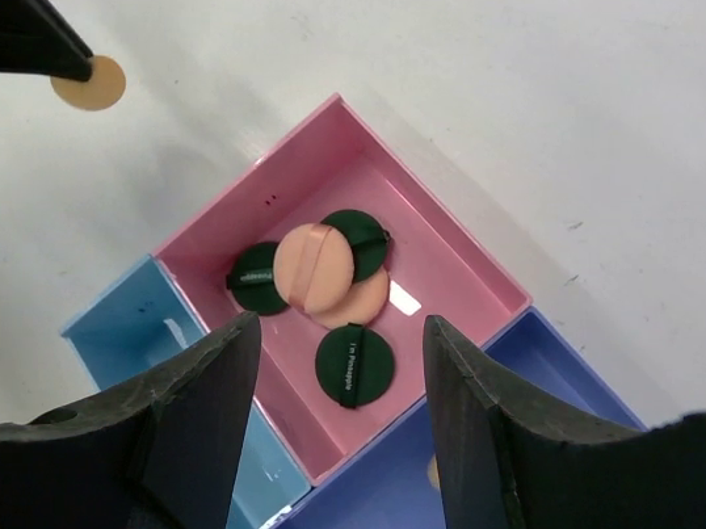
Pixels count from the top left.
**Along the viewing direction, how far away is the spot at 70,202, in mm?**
About 421 mm.

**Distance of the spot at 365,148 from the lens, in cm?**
About 35.2 cm.

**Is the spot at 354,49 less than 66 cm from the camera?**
Yes.

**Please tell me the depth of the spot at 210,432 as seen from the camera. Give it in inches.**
About 4.1 in.

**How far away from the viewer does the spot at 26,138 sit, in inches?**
About 17.5 in.

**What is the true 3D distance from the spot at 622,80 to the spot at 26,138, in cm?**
About 47.9 cm.

